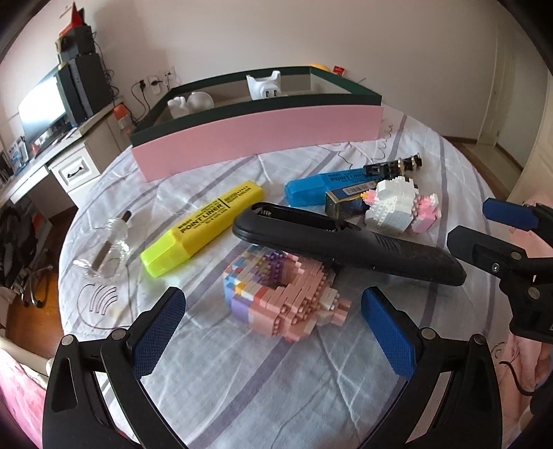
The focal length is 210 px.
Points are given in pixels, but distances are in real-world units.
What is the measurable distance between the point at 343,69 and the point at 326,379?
5.044ft

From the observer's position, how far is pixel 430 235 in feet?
0.43

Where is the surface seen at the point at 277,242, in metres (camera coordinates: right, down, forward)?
(0.003, 0.007, 0.103)

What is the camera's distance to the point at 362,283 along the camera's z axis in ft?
0.38

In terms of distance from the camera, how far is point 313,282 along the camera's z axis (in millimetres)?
96

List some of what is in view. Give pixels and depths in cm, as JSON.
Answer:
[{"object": "pink box", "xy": [263, 138], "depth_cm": 20.2}, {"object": "white block model", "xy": [397, 203], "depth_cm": 11.3}, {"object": "pink block model", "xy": [287, 297], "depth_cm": 8.8}, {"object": "yellow highlighter", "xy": [204, 221], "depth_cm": 14.0}, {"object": "small dark carton", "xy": [349, 200], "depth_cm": 13.8}]

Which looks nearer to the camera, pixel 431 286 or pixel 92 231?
pixel 431 286

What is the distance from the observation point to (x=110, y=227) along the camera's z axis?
0.15 metres

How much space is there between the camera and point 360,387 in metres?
0.08

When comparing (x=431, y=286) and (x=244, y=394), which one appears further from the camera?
(x=431, y=286)

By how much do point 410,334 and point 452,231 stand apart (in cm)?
6.7

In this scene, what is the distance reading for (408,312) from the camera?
9.7 centimetres

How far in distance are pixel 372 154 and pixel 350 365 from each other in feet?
0.66

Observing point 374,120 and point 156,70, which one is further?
point 156,70

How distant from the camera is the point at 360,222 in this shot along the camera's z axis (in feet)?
0.48

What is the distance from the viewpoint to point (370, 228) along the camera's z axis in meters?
0.14

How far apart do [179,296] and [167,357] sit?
38 mm

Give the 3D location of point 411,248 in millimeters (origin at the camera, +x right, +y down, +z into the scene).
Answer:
(84, 13, 108)
